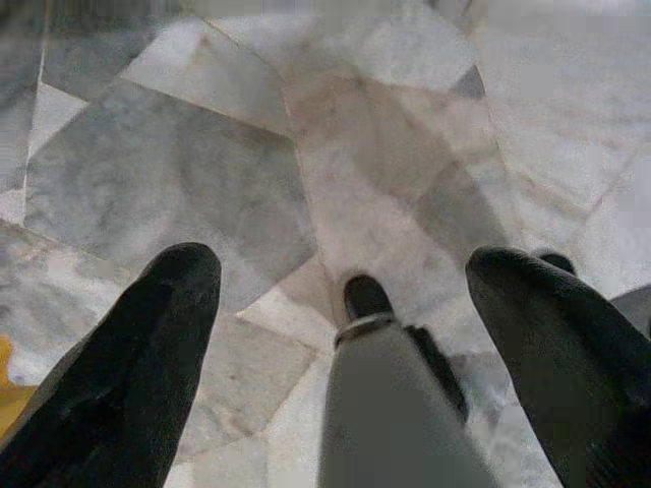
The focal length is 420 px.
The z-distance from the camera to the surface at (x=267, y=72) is 0.677 m.
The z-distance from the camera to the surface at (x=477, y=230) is 0.644 m.
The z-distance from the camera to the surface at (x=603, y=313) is 0.067 m.
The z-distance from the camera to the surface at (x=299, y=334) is 0.665 m.
